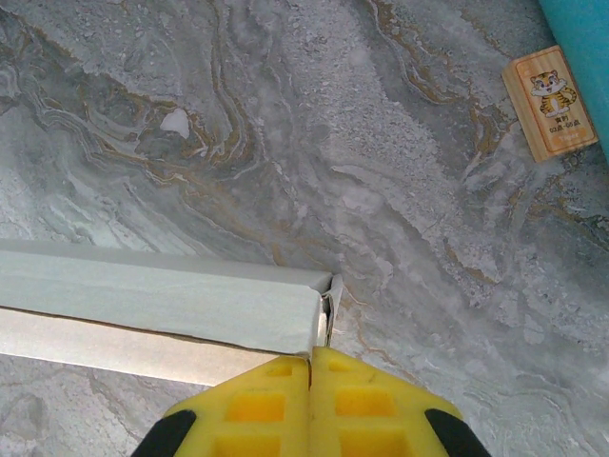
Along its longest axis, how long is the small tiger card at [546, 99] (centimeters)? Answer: 6.0
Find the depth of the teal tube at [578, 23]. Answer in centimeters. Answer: 19.9
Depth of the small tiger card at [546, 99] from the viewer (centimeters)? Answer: 20.8
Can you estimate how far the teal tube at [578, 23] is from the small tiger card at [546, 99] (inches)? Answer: 1.6
